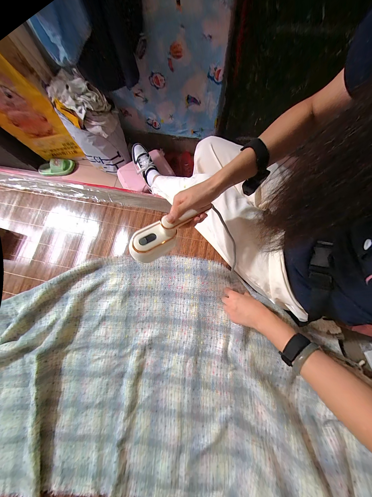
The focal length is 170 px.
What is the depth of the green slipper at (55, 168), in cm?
116.2
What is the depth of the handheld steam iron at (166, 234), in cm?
37.5
